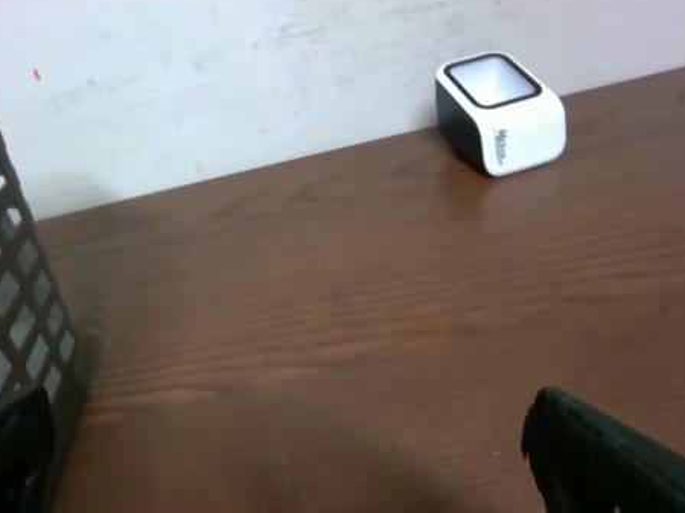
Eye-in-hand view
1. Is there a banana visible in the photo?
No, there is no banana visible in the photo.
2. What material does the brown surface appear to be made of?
The brown surface appears to be made of wood or a wood-grain laminate.
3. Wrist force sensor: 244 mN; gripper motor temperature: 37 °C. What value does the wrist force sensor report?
The wrist force sensor reports 244 mN.
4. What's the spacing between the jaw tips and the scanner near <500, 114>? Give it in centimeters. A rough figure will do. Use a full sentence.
Distance from the claw tips to the scanner near <500, 114> is estimated at 43 centimeters.
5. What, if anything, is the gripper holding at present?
The gripper is not holding anything.
